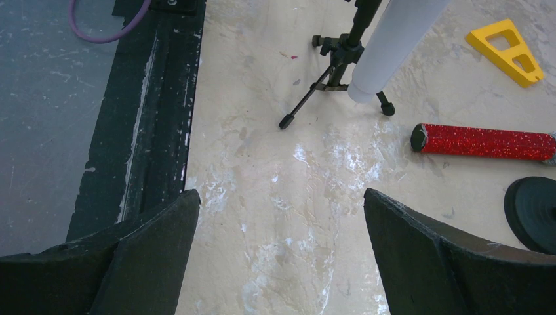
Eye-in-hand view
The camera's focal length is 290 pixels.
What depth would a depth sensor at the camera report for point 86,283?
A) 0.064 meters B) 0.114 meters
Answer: A) 0.064 meters
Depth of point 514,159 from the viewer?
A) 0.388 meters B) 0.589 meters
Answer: A) 0.388 meters
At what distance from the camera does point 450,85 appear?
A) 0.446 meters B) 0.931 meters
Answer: A) 0.446 meters
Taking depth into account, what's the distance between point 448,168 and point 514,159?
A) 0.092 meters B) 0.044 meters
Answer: A) 0.092 meters
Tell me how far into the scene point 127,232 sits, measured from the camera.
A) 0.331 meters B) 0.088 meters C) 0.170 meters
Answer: B) 0.088 meters
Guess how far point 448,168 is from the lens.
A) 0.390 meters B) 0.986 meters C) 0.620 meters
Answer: A) 0.390 meters
